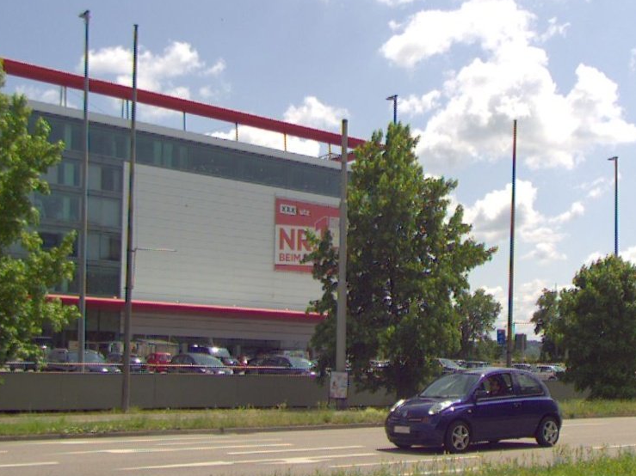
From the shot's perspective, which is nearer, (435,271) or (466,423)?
(466,423)

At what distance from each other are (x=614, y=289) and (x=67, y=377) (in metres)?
24.2

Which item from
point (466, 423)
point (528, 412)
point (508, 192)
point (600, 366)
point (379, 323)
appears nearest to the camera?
point (466, 423)

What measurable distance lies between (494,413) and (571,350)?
26.5 m

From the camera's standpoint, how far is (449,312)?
99.8ft

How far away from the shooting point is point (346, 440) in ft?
52.3

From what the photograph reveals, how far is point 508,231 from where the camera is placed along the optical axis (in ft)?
115

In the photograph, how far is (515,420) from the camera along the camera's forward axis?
16.0 metres

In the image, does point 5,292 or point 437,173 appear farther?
point 437,173

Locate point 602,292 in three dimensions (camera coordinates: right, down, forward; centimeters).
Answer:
(1311, 243, 3858)

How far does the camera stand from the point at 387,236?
3074cm

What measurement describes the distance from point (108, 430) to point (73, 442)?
3.29m

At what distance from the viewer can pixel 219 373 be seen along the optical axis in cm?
3382

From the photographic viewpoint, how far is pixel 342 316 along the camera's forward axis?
98.0 feet

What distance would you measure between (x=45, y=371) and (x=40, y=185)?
868cm

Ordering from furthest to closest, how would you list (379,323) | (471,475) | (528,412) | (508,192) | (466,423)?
1. (508,192)
2. (379,323)
3. (528,412)
4. (466,423)
5. (471,475)

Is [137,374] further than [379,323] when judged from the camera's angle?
Yes

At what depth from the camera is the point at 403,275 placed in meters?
31.1

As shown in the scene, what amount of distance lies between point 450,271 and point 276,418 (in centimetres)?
1045

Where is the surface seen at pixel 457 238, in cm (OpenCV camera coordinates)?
(510, 4, 3097)

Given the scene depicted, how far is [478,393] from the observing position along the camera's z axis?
15554mm

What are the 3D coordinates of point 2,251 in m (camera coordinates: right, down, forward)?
(-8.76, 0.41, 23.89)

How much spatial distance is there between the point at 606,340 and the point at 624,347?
1.25 m
